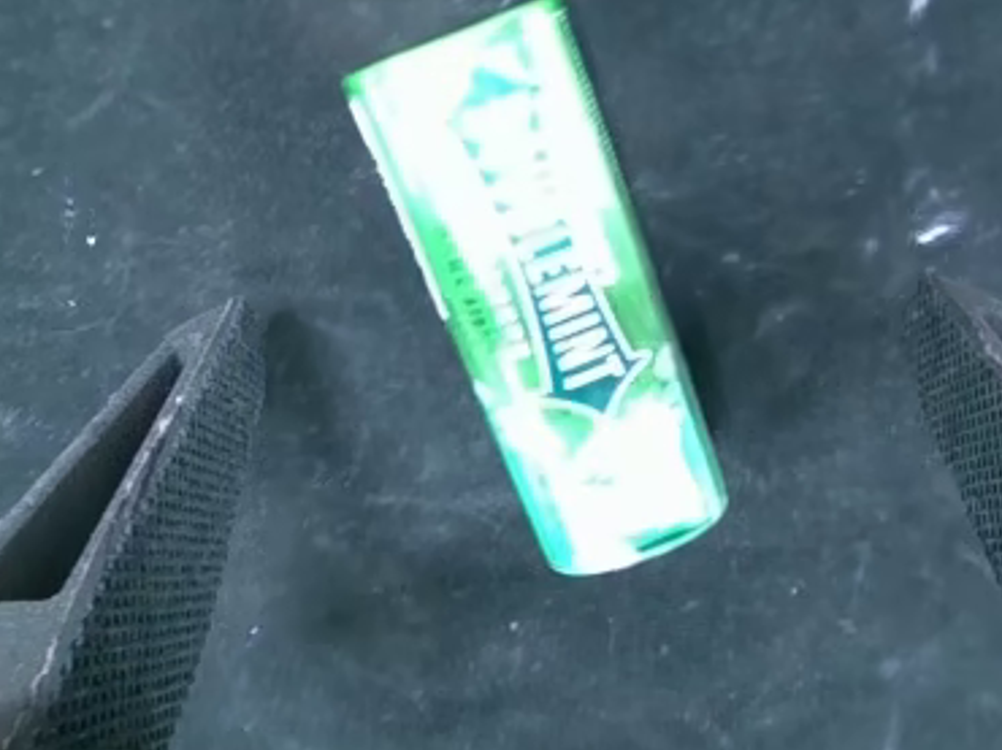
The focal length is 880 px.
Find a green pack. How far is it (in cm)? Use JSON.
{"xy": [477, 115], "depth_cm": 11.0}
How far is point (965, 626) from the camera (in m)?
0.17
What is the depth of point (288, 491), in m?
0.14
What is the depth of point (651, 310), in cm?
12.4
